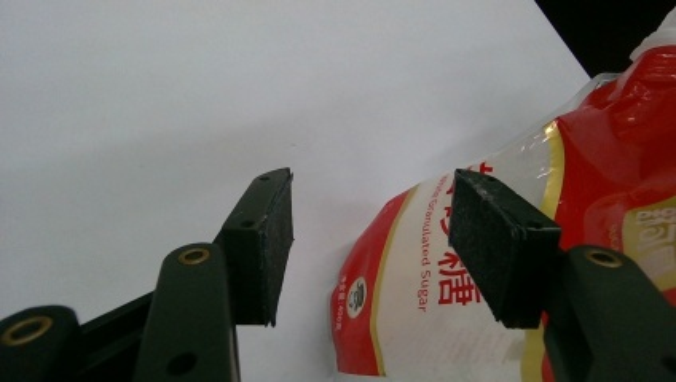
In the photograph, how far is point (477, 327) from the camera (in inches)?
4.79

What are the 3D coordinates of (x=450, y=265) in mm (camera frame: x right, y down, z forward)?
(47, 31, 142)

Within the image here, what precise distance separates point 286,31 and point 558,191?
0.821 ft

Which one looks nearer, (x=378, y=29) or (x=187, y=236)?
(x=187, y=236)

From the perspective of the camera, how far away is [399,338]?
0.492 ft

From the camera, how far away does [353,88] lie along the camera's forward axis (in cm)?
30.2

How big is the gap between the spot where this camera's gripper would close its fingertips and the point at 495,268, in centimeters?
4.4

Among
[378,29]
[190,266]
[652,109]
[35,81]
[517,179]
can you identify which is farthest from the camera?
[378,29]

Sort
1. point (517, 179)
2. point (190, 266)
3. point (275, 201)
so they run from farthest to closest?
point (517, 179)
point (275, 201)
point (190, 266)

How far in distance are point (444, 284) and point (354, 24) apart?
11.10 inches

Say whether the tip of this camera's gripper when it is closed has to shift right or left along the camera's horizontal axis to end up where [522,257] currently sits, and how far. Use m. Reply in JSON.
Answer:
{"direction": "right", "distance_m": 0.028}

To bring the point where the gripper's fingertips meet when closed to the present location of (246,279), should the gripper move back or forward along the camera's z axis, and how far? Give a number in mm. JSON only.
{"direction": "back", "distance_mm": 37}

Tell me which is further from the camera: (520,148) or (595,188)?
(520,148)

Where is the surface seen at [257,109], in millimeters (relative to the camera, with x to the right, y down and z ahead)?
(-58, -60, 254)

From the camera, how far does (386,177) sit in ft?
0.922

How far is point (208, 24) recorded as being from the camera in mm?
265

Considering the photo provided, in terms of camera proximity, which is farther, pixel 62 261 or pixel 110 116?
pixel 110 116

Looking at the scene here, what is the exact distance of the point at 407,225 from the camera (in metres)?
0.175

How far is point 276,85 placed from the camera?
26.9cm

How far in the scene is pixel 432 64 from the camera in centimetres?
36.6

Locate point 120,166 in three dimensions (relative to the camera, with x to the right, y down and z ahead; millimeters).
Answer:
(-126, -14, 200)

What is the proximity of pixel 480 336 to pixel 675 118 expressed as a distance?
0.091 meters

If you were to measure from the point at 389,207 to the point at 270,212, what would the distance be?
13.1cm

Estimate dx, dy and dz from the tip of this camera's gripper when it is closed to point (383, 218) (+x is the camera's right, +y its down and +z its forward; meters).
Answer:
(0.017, 0.010, 0.089)

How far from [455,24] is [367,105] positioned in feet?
0.675

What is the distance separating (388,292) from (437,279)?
29 millimetres

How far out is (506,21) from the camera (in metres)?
0.472
